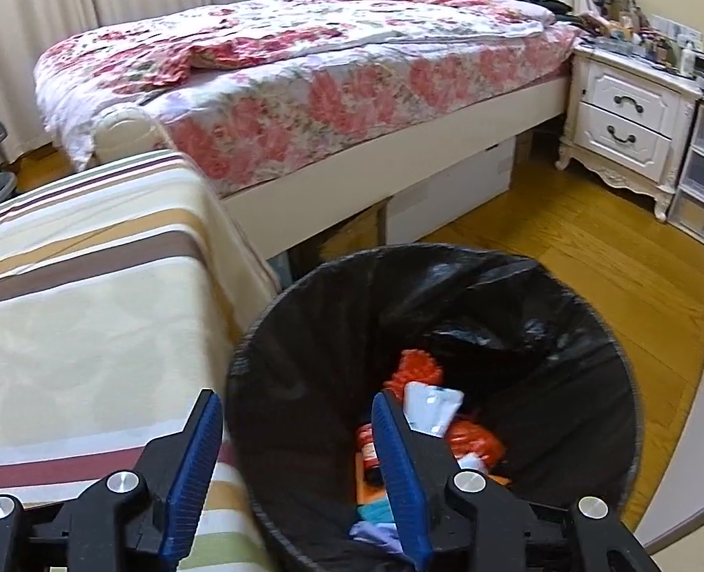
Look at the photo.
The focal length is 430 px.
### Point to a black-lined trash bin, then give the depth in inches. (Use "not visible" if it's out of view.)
(538, 307), 12.1 inches

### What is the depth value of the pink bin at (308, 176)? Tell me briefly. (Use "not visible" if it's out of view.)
not visible

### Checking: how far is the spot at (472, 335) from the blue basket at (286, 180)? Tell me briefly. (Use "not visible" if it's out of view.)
not visible

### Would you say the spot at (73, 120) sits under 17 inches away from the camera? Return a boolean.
False

